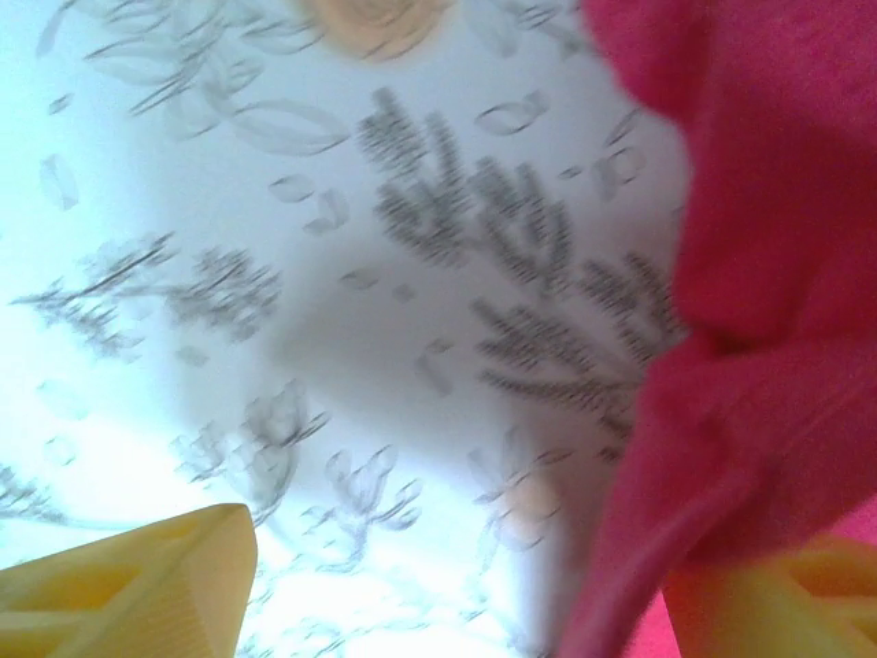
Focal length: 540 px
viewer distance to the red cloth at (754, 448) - 7.6 centimeters.
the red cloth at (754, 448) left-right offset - Right 4.3 centimeters.
